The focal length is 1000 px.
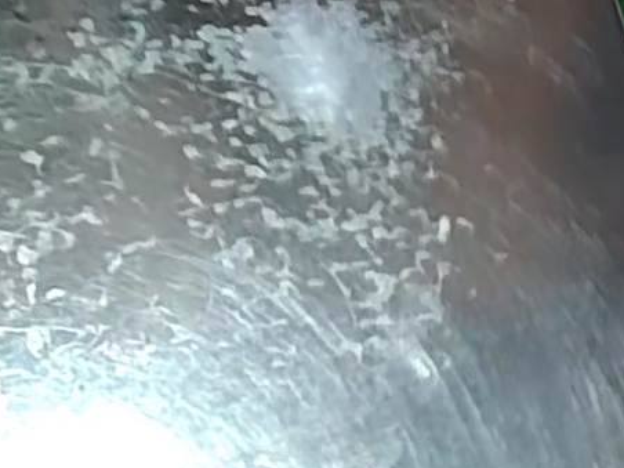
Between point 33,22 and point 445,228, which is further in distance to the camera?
point 33,22

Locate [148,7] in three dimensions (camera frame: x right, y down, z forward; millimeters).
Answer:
(-47, -65, 289)

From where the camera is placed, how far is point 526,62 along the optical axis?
0.272 m

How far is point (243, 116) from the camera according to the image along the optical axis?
0.874 feet

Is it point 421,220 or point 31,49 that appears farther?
point 31,49

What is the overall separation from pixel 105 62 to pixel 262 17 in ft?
0.149

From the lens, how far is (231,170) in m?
0.258

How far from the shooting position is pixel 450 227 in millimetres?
244

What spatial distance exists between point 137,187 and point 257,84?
4.3cm

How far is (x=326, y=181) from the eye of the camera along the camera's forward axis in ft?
0.829

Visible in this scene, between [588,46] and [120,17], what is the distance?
0.439ft

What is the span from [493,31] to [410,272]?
3.26 inches

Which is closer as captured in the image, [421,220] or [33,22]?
[421,220]

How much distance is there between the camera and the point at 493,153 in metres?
0.255

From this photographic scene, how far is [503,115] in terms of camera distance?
0.865 feet

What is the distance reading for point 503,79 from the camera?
0.270 m

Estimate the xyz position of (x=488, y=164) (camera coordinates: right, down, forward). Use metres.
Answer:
(0.045, -0.018, 0.253)

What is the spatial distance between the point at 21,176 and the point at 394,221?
0.311 ft

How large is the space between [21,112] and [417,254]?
113 mm

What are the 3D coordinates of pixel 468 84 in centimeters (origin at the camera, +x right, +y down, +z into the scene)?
(4.3, -4.1, 26.9)

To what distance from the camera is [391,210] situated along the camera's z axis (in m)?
0.247
